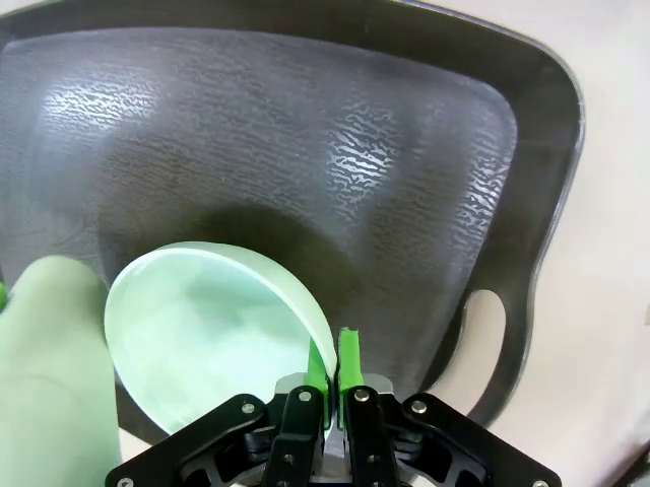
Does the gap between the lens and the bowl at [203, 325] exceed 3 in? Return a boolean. true
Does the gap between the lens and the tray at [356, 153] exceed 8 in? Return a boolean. false
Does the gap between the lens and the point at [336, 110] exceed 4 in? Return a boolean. true
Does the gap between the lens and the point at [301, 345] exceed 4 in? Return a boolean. true
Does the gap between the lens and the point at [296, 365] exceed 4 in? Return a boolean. true
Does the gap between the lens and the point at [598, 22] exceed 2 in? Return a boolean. true
